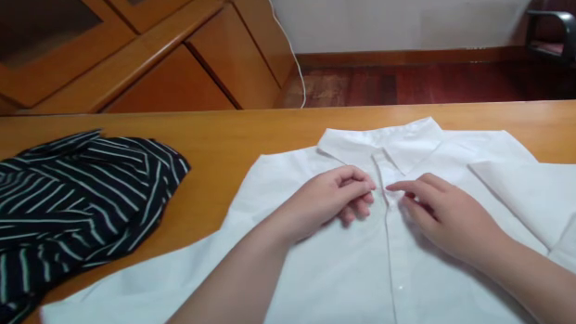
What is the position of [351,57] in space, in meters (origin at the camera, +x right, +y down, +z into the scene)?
(0.362, -0.847, 1.657)

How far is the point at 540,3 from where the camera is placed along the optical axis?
2.999 ft

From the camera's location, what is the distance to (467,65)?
1.381 metres

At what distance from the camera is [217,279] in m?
0.320

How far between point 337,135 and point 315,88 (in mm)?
1323

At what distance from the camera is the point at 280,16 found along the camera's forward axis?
147.3cm

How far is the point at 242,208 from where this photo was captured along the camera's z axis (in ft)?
1.424

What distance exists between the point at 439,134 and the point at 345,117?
0.634ft

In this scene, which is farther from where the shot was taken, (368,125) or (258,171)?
(368,125)

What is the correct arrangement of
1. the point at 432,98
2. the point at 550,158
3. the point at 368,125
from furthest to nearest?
1. the point at 432,98
2. the point at 368,125
3. the point at 550,158

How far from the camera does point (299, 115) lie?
572 mm

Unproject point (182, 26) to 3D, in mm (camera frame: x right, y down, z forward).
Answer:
(-332, -567, 967)

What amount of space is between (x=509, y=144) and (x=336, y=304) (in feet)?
1.131

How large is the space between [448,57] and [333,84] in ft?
2.360

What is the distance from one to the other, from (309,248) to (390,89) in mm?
1409

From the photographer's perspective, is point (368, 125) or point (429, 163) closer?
point (429, 163)

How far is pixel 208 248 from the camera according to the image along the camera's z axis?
422 millimetres

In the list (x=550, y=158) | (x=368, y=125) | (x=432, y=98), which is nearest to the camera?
(x=550, y=158)

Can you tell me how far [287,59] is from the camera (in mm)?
1565

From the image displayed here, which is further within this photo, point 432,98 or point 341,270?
point 432,98

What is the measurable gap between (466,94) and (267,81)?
3.611 ft

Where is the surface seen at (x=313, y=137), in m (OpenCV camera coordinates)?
(0.043, -0.057, 0.533)

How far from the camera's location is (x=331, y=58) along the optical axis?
66.83 inches
